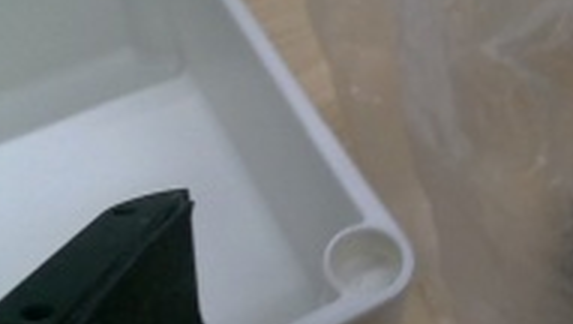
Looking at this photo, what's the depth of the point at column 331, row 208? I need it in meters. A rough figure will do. In this image, the depth of the point at column 331, row 208 is roughly 0.16 meters.
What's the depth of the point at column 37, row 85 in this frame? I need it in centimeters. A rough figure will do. From where the picture was taken, the point at column 37, row 85 is about 29 centimeters away.
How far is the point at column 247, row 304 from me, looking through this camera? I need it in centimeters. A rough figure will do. From the viewpoint of this photo, the point at column 247, row 304 is 22 centimeters away.
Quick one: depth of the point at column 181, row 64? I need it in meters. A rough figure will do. Along the camera's viewing axis, the point at column 181, row 64 is 0.28 meters out.
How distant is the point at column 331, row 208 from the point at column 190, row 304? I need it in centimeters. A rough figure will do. From the point at column 190, row 304 to the point at column 331, row 208 it is 7 centimeters.
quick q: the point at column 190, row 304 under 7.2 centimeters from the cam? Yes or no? no
